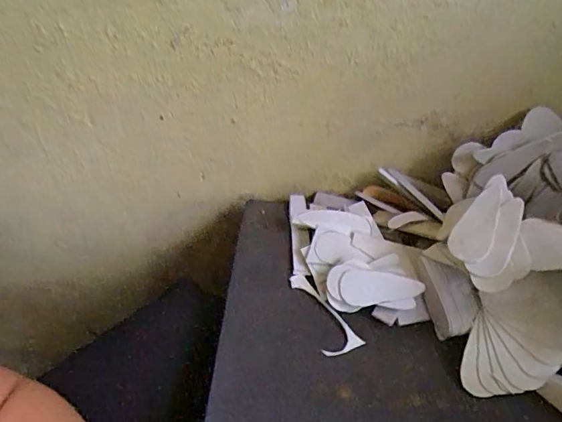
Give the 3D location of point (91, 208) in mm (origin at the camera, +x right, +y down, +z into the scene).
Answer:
(-228, -3, 551)

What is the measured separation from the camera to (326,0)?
0.36 meters

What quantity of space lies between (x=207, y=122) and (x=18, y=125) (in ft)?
0.64

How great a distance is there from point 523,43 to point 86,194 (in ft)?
1.54

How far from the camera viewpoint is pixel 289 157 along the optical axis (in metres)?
0.48

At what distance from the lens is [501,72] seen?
40.3cm

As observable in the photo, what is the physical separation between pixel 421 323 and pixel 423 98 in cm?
20.5

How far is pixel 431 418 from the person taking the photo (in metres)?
0.36

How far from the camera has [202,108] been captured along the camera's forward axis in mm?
439

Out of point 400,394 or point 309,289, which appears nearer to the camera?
point 400,394

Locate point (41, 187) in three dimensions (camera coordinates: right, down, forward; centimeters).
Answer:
(-27.7, -2.7, 52.9)

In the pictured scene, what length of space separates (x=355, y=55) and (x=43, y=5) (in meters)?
0.26

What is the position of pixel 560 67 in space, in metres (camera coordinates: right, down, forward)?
(0.242, -0.124, 0.397)

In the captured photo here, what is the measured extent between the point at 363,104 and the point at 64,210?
377mm

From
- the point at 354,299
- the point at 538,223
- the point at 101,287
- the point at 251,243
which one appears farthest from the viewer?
the point at 101,287

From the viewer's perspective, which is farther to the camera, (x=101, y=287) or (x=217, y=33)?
(x=101, y=287)

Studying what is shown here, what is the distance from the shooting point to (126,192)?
0.53m

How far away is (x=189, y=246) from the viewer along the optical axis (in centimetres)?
58.5

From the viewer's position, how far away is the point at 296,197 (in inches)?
19.69

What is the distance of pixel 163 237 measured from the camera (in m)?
0.58

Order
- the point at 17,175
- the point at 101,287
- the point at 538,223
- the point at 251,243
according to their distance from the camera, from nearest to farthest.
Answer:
the point at 538,223 → the point at 251,243 → the point at 17,175 → the point at 101,287

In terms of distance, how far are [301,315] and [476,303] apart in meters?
0.15

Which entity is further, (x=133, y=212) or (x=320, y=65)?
(x=133, y=212)
